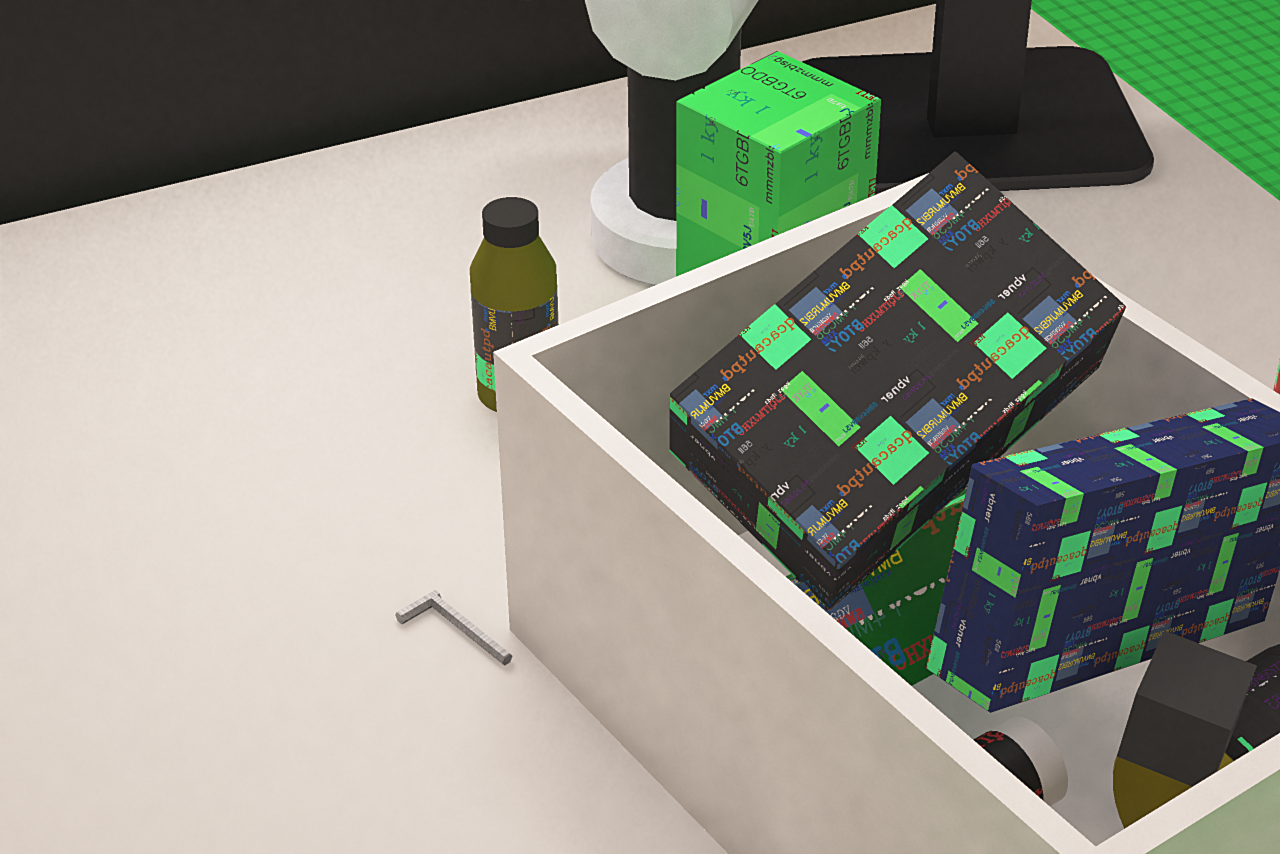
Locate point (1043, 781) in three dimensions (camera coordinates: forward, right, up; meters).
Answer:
(0.989, 0.177, -0.155)

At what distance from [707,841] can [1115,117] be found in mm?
678

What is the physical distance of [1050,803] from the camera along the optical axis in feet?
3.28

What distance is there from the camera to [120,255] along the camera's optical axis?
1384 mm

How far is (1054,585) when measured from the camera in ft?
2.88

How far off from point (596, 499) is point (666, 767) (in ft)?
0.44

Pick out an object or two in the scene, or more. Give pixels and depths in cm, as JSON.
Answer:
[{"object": "bottle", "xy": [509, 286], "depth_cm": 120.3}, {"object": "hex key", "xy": [456, 620], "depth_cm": 111.5}]

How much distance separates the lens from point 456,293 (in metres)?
1.35

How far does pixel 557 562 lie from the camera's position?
1040 mm

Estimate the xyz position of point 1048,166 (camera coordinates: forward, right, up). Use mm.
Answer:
(1438, 260, 166)

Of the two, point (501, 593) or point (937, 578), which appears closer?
point (937, 578)

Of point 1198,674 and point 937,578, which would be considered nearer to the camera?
point 1198,674

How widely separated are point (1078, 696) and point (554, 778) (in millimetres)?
252

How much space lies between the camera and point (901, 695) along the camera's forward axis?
84.0 centimetres

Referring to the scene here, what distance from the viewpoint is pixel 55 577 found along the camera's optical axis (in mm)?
1151

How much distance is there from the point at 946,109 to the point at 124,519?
1.955 feet

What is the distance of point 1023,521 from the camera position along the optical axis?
0.86m

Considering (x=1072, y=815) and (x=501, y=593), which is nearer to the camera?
(x=1072, y=815)
